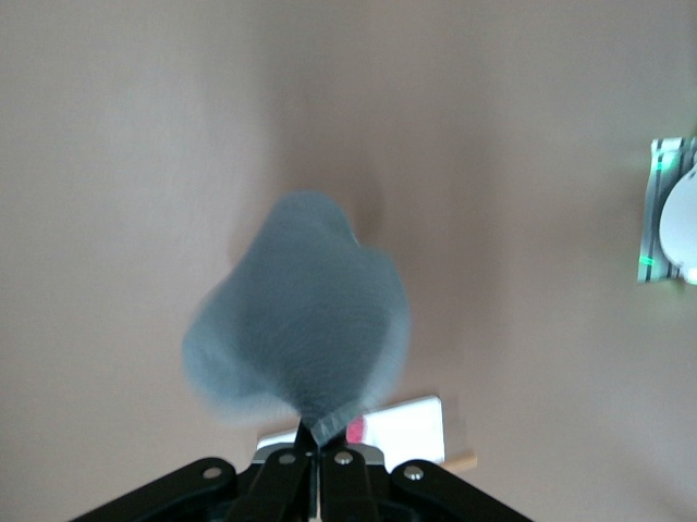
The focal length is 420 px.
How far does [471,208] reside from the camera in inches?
19.90

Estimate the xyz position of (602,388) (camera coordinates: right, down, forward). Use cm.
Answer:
(37.0, 18.2, 61.6)

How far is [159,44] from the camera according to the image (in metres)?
0.395

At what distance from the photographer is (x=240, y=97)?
1.382 feet

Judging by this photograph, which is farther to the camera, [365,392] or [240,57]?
[240,57]

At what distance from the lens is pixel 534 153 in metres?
0.509

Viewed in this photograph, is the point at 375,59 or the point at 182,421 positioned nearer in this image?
the point at 375,59

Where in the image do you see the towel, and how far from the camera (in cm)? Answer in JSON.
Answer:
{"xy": [305, 326], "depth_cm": 15.6}

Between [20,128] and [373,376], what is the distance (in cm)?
42.8

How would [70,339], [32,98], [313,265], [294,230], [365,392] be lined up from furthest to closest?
[70,339] > [32,98] > [294,230] > [313,265] > [365,392]

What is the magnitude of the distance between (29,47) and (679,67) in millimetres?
718

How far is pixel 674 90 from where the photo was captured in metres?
0.535

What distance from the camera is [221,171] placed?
1.418 feet

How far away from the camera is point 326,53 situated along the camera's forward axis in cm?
43.1

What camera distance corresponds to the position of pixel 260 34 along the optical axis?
41.3 cm

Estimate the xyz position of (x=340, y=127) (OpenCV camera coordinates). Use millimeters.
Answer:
(-12, -147, 450)

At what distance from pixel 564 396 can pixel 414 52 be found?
50.4 centimetres

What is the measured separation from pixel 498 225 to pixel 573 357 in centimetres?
23.3
